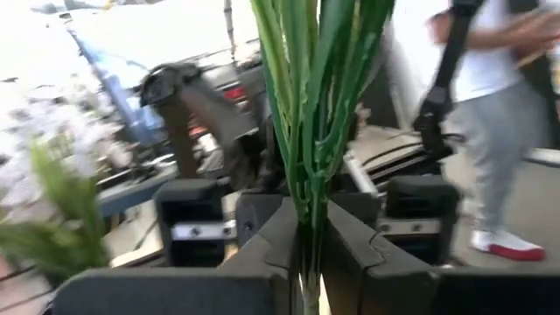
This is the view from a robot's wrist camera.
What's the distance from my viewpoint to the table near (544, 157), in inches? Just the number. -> 82.0
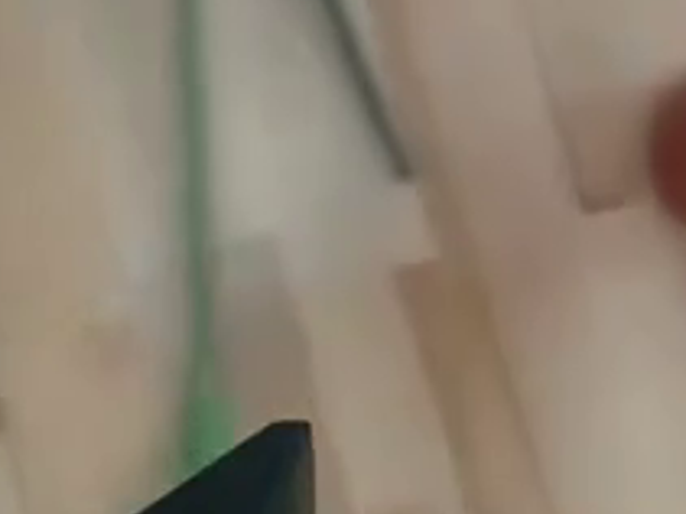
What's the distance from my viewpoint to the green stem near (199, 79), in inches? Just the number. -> 12.4
